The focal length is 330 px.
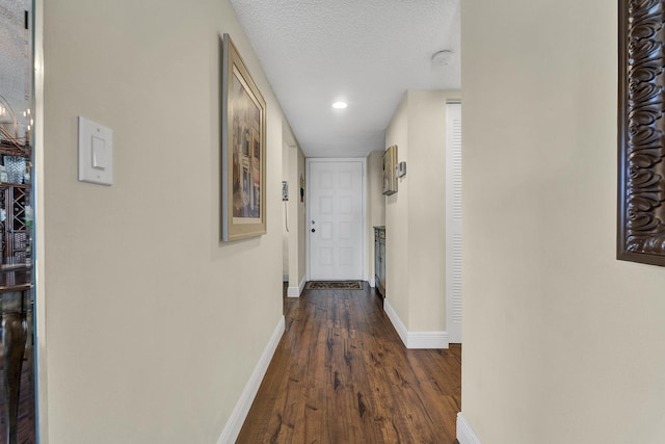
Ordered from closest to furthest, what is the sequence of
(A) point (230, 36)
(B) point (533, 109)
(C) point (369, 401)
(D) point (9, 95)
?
(D) point (9, 95) < (B) point (533, 109) < (A) point (230, 36) < (C) point (369, 401)

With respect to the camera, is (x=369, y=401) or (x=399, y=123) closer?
(x=369, y=401)

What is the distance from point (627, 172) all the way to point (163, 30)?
1.25 metres

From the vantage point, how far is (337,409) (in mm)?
1863

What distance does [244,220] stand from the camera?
1.78 metres

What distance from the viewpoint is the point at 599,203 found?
75cm

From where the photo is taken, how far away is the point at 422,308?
9.13ft

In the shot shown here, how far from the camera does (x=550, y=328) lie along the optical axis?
919 mm

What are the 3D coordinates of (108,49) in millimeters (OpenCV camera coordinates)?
(-504, -388, 732)

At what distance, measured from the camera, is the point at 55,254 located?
1.92 feet

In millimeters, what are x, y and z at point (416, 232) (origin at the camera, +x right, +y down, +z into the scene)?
(716, 89, 2783)

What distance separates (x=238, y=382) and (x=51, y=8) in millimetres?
1668

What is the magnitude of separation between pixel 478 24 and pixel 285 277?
5006 millimetres

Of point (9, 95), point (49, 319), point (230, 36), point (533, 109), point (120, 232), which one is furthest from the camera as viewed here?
point (230, 36)

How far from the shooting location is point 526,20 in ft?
3.36

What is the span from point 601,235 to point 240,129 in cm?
154

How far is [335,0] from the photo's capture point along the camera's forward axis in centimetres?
161

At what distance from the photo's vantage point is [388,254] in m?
3.81

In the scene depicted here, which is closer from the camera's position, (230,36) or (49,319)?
(49,319)

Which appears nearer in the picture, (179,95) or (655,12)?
(655,12)

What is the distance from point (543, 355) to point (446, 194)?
1991mm

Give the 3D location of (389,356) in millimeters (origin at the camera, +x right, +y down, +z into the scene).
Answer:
(454, 1074, 2605)

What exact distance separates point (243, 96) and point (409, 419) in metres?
1.97
